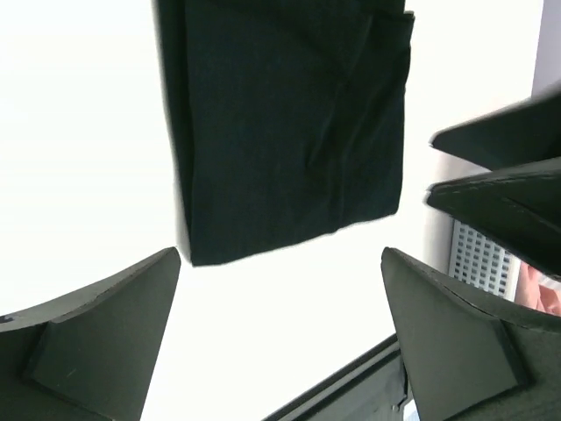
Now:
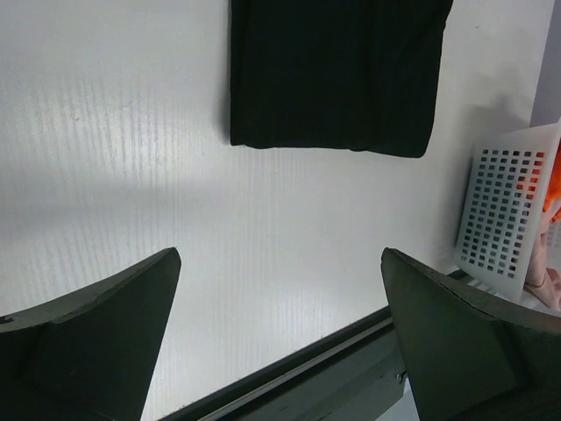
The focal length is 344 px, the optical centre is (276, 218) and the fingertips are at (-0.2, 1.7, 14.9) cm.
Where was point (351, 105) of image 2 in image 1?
[313, 194]
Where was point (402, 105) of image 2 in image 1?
[367, 175]
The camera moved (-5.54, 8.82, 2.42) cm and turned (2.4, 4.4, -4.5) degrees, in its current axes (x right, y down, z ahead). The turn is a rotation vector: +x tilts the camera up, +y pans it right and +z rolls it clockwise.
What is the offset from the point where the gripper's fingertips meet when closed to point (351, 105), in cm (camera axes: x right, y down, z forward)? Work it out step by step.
Same point in image 1: (313, 194)
Lens distortion: small
With the camera's turn undone = (313, 194) rotated by (-2.4, -4.4, 4.5) degrees = (288, 210)
Disparity in y = 210 - 105 = 105 px
Pixels from centre = 210 - 218 = -8 px
Depth = (focal length · move down - pixels from centre · move ahead) / disparity = (344 · 8.82 - (-8) · 2.42) / 105 = (3034.08 - (-19.36)) / 105 = 3053.44 / 105 = 29.1 cm
Right of the camera = (x - centre x) · depth / focal length = (351 - 276) · 29.1 / 344 = 6.3 cm
Down from the camera = (y - centre y) · depth / focal length = (105 - 218) · 29.1 / 344 = -9.6 cm
From the fingertips = (right, down, depth) - fingertips = (6.3, -9.6, 29.1) - (-0.2, 1.7, 14.9) = (6.5, -11.3, 14.2) cm
Would the fingertips close on that exact spot? no
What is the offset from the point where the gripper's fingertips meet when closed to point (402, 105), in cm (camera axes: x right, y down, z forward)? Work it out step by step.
Same point in image 1: (367, 175)
Lens distortion: small
With the camera's turn undone = (367, 175) rotated by (-2.4, -4.4, 4.5) degrees = (341, 196)
Disparity in y = 196 - 105 = 91 px
Pixels from centre = 196 - 218 = -22 px
Depth = (focal length · move down - pixels from centre · move ahead) / disparity = (344 · 8.82 - (-22) · 2.42) / 91 = (3034.08 - (-53.24)) / 91 = 3087.32 / 91 = 33.9 cm
Right of the camera ≈ 12.6 cm
Down from the camera ≈ -11.2 cm
From the fingertips = (right, down, depth) - fingertips = (12.6, -11.2, 33.9) - (-0.2, 1.7, 14.9) = (12.8, -12.9, 19.0) cm
Would the fingertips close on that exact spot? no
